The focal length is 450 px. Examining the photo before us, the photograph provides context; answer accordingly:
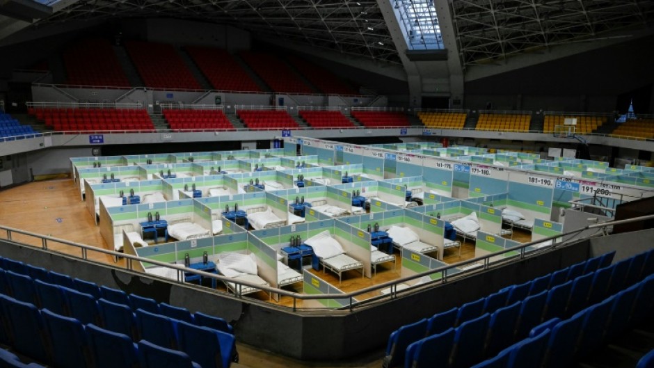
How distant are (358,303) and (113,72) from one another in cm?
2937

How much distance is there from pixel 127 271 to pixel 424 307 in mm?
4339

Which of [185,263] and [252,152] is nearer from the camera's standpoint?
[185,263]

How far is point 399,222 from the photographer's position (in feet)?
41.7

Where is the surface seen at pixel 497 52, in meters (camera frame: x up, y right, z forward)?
(8.73, 11.34, 29.59)

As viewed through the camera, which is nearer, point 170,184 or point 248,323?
point 248,323

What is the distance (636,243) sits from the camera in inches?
309

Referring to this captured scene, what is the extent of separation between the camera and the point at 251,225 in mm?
13695

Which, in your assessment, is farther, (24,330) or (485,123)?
(485,123)

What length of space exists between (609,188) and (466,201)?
12.8 feet

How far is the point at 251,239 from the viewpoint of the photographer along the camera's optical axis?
10.2 m

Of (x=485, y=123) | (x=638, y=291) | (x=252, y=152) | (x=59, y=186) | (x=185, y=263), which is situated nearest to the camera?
(x=638, y=291)

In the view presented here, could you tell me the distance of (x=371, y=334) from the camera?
5418mm

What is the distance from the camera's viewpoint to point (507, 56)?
30.1 metres

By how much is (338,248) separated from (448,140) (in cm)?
2501

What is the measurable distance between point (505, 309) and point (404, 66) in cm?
2877

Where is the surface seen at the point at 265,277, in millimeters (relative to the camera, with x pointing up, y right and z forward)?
(-2023, -1336, 9672)

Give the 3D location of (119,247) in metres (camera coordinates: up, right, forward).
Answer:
(-1.65, -5.40, 11.59)

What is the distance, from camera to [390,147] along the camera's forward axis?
89.1ft

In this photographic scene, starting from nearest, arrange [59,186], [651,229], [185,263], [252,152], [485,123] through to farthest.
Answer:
[651,229]
[185,263]
[59,186]
[252,152]
[485,123]

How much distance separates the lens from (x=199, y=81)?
3294 centimetres

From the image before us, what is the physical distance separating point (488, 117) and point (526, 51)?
5117 millimetres

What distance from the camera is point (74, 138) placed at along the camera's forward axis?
21.9 meters
